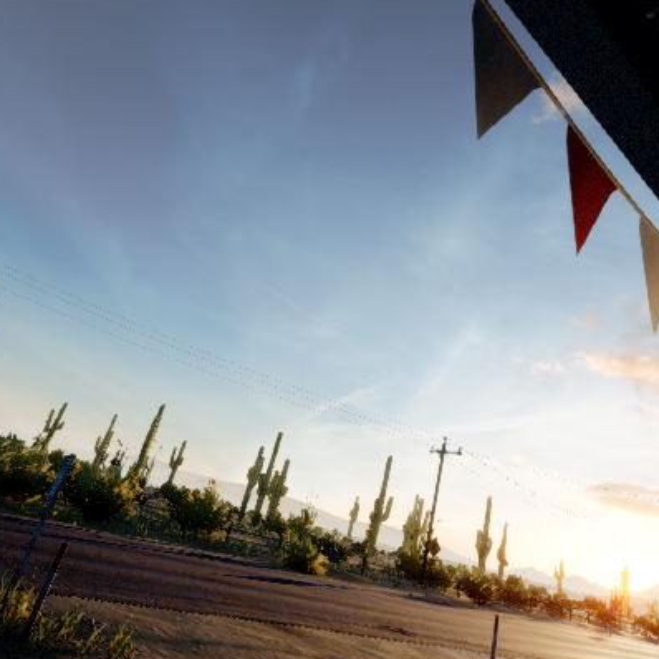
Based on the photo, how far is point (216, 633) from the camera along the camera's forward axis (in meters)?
8.39

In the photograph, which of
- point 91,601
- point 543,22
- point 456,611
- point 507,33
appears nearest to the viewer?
point 507,33

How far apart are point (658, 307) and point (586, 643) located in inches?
1084

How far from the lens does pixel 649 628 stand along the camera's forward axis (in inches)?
1776

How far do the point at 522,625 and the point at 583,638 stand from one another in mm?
4530

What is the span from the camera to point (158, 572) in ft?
39.8

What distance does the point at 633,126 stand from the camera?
227 cm

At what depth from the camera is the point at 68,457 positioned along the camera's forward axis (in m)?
6.85

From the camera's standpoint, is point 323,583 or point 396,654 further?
point 323,583

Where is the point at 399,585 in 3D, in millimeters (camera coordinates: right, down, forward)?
(3657, 12686, 28157)

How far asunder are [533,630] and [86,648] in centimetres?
2251

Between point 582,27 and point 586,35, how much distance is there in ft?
0.14

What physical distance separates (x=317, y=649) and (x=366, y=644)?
77.2 inches

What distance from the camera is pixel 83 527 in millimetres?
17172

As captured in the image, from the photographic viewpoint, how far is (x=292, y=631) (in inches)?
398

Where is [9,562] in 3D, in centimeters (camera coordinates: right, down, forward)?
(-509, 363, 908)

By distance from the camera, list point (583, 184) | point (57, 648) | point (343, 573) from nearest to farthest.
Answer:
point (583, 184)
point (57, 648)
point (343, 573)

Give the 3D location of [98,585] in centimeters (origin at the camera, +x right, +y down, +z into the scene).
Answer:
(-371, 404, 918)

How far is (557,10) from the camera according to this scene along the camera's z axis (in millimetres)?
1876

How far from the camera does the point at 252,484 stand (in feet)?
169

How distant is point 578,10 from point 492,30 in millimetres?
776

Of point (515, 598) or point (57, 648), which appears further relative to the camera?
point (515, 598)

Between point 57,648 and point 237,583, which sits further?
point 237,583
